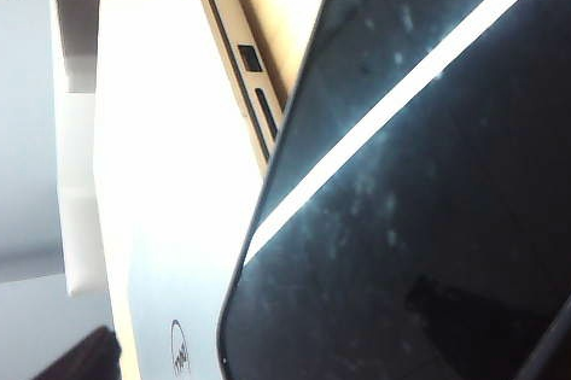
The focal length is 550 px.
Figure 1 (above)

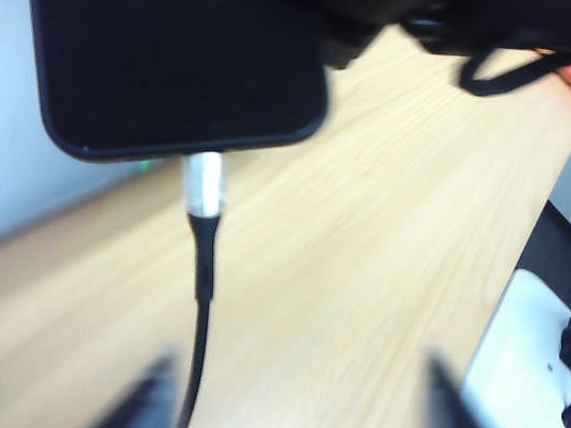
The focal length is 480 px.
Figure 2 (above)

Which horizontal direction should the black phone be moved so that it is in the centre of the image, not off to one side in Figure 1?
left
